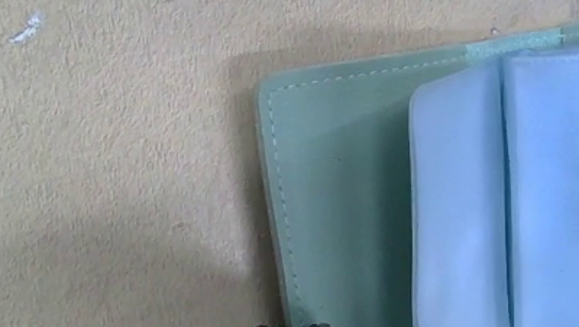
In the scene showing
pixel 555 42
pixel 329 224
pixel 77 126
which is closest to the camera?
pixel 77 126

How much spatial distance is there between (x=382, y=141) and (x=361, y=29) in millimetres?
27

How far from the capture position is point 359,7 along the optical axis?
0.15 meters

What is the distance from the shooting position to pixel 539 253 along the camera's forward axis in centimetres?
16.3

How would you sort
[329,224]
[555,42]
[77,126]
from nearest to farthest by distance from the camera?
1. [77,126]
2. [329,224]
3. [555,42]

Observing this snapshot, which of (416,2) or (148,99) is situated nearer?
(148,99)

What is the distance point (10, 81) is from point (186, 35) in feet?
0.12

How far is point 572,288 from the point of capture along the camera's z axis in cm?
16.1

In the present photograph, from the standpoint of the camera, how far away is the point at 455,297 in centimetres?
15.4

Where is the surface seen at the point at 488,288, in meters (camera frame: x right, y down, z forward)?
(0.054, 0.034, 0.164)

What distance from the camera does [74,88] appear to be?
126 millimetres

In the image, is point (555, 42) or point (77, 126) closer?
point (77, 126)

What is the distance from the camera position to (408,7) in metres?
0.16

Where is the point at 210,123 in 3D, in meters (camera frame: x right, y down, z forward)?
(-0.017, -0.008, 0.139)

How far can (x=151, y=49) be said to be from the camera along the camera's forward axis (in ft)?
0.43

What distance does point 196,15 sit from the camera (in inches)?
5.30

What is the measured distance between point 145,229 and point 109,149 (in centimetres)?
1.9

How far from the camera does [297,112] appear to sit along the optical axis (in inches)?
5.66

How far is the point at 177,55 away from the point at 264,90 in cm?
2.0

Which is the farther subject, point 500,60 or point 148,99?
point 500,60

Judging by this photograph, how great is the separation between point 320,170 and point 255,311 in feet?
0.12

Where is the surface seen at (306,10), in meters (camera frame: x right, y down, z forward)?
(0.004, -0.034, 0.146)
